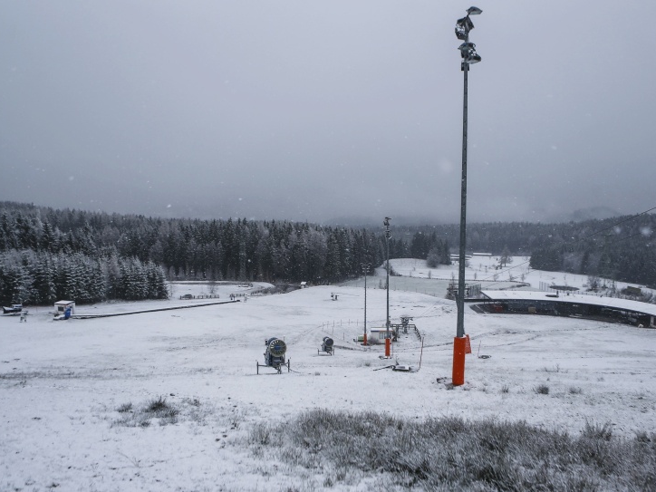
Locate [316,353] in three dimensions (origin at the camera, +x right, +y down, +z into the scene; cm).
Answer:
(-92, 856, 2967)

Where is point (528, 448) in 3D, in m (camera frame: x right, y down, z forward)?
(3.79, 3.84, 7.17)

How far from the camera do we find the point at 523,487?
18.1ft

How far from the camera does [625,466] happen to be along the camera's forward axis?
6385 millimetres

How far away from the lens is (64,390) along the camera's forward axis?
1442cm

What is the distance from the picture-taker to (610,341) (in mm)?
37374

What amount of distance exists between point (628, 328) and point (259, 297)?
5810 centimetres

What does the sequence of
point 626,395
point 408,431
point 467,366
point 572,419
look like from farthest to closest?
1. point 467,366
2. point 626,395
3. point 572,419
4. point 408,431

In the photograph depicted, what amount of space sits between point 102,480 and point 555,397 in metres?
13.6

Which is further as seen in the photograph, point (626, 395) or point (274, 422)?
point (626, 395)

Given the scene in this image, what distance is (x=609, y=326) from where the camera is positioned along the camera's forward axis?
48603 mm

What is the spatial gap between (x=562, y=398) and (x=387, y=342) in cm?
1266

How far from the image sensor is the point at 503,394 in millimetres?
13351

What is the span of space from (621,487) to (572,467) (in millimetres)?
822

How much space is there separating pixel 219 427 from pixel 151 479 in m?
3.11

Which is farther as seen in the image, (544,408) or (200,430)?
(544,408)

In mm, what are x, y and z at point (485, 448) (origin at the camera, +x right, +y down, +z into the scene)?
(3023, 3898, 7283)

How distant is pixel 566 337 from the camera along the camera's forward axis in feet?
130

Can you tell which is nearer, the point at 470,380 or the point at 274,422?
the point at 274,422

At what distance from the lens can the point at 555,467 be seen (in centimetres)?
632

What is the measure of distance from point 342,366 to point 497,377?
27.1 feet

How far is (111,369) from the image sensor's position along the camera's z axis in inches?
885

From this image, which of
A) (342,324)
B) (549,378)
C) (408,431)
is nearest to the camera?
(408,431)
